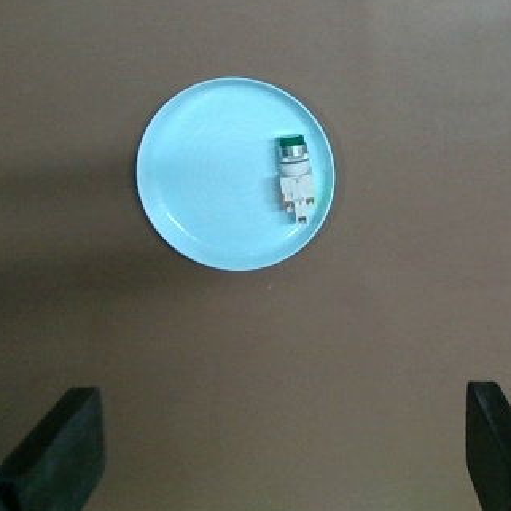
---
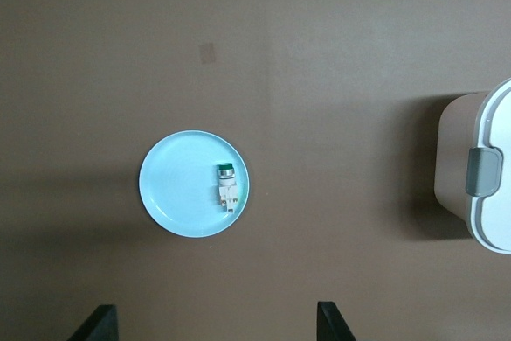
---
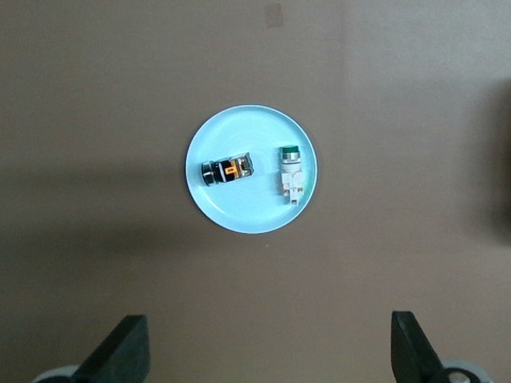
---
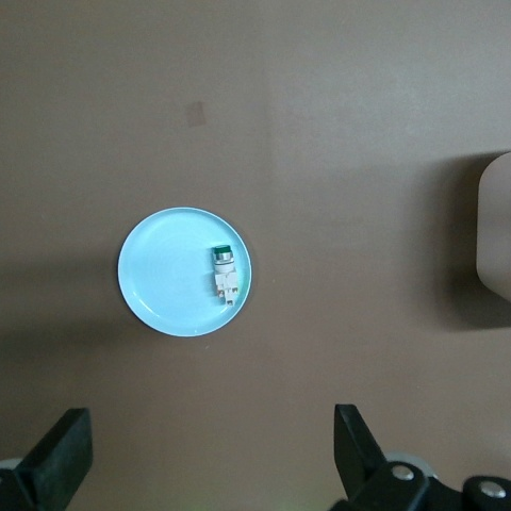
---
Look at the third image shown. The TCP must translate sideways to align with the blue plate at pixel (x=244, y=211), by 7.1 cm left.
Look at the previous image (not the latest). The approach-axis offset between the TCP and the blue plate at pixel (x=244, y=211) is 44.0 cm.
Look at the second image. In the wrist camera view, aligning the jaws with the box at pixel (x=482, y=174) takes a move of 32.4 cm right and 4.9 cm up.
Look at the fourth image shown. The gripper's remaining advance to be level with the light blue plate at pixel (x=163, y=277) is 42.5 cm.
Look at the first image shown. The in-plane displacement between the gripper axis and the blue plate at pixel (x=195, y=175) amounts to 11.6 cm left and 1.5 cm up.
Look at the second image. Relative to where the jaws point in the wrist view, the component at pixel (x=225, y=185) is 2.3 cm up.
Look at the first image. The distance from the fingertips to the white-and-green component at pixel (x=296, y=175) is 39.8 cm.
